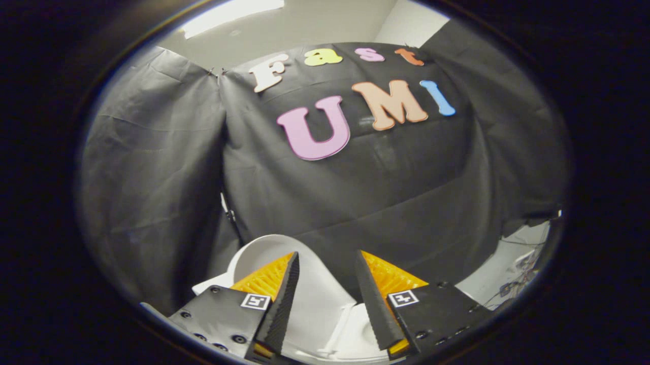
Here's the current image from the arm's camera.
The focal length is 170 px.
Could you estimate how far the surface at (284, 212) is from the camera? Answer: Around 64.7 centimeters.
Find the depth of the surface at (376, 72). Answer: Around 65.3 centimeters.
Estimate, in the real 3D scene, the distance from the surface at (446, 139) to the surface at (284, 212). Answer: Around 86.1 centimeters.
